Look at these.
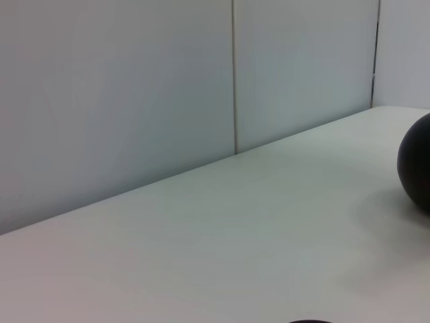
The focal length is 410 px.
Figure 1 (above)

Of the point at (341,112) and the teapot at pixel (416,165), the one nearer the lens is the teapot at pixel (416,165).
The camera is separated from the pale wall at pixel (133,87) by 42.9 cm.
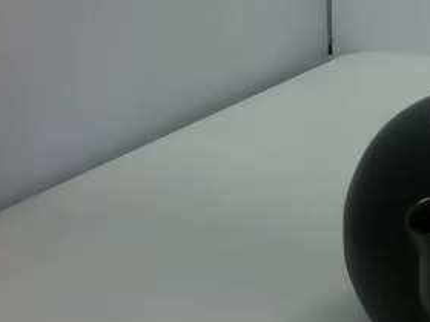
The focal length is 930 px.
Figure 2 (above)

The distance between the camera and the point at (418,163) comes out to 28.6 cm.
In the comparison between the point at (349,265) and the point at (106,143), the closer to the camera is the point at (349,265).
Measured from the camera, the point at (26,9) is 49.7 cm away.
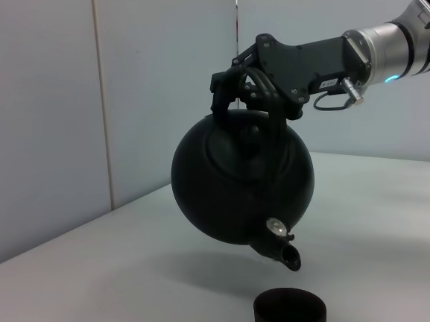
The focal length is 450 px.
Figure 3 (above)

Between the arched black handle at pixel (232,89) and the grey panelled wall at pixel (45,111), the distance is 25.2 cm.
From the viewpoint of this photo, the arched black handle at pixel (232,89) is 35.8 cm away.
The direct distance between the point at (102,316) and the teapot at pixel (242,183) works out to 16.1 cm.
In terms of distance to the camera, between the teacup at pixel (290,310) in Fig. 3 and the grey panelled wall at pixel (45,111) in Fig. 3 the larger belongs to the grey panelled wall.
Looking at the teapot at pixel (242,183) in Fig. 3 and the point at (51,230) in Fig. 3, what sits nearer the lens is the teapot at pixel (242,183) in Fig. 3.
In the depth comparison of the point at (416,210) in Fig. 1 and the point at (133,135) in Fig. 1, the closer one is the point at (416,210) in Fig. 1.
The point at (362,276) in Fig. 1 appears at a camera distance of 27.9 cm.
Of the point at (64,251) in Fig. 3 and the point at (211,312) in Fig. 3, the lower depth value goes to the point at (211,312) in Fig. 3.
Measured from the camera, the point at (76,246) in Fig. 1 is 33.8 cm away.
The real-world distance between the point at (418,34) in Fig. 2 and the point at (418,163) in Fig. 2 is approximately 51.4 cm.
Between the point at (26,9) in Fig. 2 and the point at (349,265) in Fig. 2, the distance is 26.1 cm.
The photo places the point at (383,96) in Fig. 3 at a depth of 82.6 cm.
